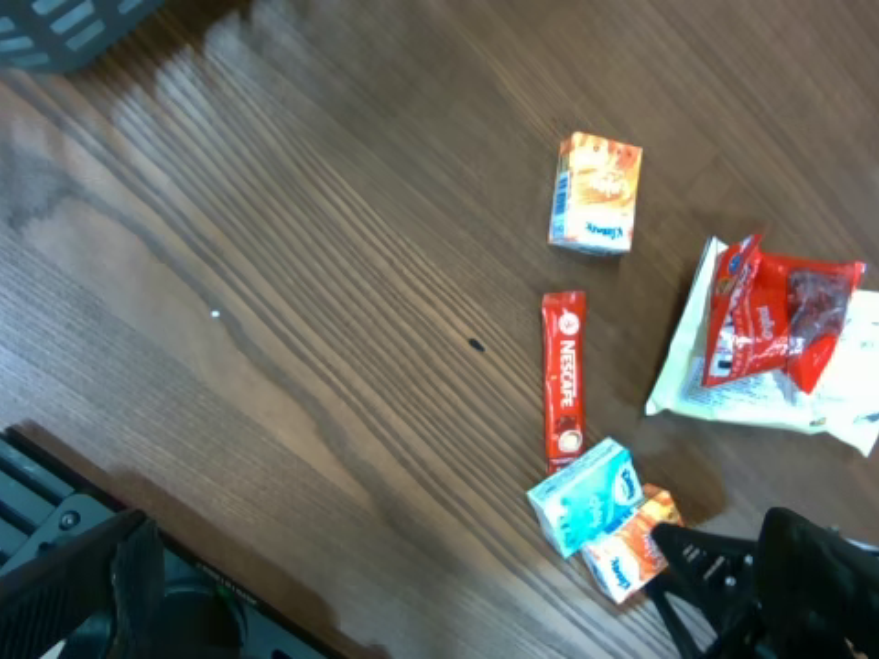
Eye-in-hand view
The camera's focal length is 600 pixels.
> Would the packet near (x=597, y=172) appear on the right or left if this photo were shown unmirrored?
Right
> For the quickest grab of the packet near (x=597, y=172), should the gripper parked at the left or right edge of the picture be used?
Right
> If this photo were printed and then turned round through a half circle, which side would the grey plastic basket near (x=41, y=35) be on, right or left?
Right
